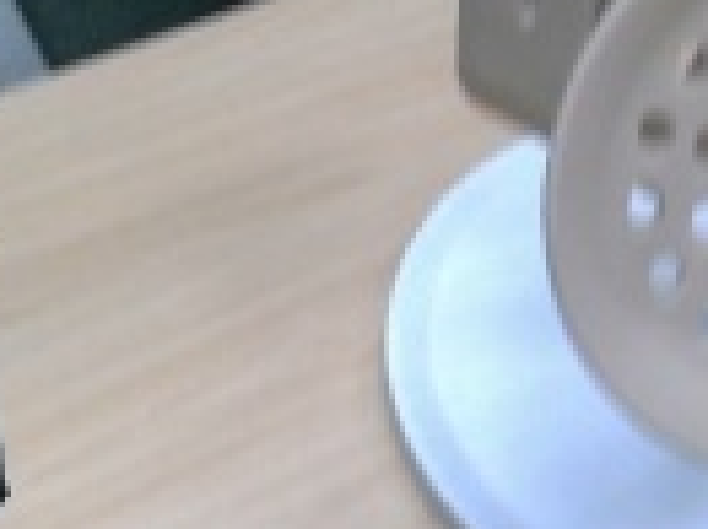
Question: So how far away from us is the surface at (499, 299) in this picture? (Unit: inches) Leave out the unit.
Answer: 13.9

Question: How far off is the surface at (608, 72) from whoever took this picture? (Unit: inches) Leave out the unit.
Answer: 8.0

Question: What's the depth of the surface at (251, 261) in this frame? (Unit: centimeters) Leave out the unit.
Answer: 38.8

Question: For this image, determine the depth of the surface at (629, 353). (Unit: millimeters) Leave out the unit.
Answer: 224

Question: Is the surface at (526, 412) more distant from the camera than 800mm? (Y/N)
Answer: N

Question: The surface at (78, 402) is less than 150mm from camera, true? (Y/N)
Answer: N

